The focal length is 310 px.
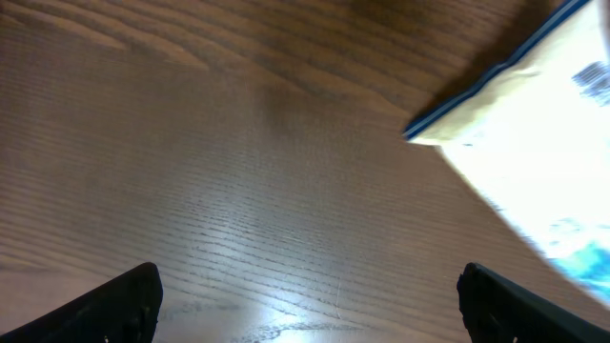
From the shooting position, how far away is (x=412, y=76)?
0.785ft

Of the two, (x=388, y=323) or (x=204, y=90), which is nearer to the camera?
(x=204, y=90)

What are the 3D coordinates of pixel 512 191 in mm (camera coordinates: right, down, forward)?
(169, 16, 254)

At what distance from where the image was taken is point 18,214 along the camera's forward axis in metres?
0.24

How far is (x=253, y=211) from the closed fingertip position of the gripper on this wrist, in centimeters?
15.9

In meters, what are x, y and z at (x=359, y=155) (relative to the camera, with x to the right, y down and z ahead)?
(0.041, -0.013, 0.246)

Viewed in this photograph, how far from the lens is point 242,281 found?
0.26 m

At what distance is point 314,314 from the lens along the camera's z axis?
26.2 cm

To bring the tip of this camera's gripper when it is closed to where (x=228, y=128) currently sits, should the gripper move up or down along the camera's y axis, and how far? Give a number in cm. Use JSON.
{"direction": "up", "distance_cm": 6.8}

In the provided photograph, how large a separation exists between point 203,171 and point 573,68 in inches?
11.91

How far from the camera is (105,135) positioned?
0.774 ft

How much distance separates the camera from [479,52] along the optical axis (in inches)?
9.41

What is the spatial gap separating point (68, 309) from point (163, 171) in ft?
0.62

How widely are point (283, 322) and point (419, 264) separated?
0.12 metres

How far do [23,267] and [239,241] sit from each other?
0.17 metres

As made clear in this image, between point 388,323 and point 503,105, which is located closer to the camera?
point 503,105

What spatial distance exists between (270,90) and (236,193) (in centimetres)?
8.4

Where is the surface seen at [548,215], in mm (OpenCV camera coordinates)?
(203, 37, 258)

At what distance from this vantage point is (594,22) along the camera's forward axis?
0.777ft

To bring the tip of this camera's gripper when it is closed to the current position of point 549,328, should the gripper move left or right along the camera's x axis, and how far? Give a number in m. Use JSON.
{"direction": "right", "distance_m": 0.049}

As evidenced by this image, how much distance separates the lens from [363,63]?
0.24 m

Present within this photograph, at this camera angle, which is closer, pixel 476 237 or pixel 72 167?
pixel 72 167

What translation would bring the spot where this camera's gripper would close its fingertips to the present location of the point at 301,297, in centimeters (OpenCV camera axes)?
(-0.4, 7.1, 16.4)

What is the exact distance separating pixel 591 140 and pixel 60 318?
342 millimetres

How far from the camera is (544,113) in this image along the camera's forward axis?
246mm
